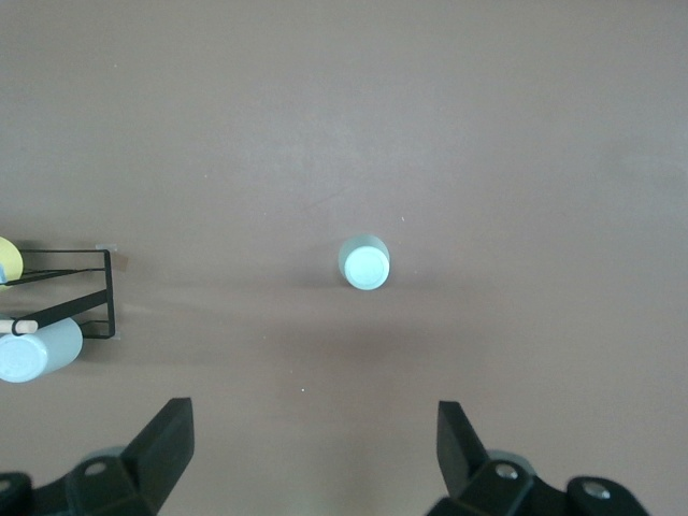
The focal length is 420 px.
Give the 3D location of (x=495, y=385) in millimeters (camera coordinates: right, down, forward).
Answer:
(227, 192, 633)

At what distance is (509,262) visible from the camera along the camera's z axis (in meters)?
0.608

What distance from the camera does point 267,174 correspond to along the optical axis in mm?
588

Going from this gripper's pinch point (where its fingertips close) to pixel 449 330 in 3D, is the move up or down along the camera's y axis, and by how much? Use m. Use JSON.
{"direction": "down", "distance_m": 0.046}

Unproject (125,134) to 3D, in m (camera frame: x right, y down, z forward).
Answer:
(-0.311, -0.175, 0.579)

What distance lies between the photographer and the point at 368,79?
1.877 feet

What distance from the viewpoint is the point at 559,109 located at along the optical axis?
22.81 inches

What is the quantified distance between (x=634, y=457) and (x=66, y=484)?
31.54 inches

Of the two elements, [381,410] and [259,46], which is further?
[381,410]

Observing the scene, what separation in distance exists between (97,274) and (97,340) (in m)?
0.100

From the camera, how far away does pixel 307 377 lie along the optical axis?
2.063 feet

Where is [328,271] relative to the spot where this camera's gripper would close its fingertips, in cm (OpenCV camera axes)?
(-1.6, -4.3, 44.4)

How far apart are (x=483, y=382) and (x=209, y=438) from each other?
0.431m

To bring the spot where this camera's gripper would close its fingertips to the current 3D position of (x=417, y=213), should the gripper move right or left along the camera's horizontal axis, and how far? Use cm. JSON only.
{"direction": "right", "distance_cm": 11.2}

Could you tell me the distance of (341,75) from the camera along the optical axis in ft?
1.874

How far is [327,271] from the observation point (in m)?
0.608

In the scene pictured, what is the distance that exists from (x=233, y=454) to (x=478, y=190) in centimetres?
54.5

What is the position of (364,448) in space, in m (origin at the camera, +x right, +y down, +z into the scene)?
(0.028, 0.295, 0.645)

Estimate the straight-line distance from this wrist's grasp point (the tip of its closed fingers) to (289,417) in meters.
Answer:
0.513

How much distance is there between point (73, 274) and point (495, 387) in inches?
25.60

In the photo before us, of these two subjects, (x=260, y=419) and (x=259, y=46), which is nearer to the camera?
(x=259, y=46)

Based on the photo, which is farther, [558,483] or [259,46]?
[558,483]

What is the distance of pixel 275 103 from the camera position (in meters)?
0.576

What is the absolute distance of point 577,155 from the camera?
588mm

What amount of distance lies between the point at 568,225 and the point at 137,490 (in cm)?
62.9
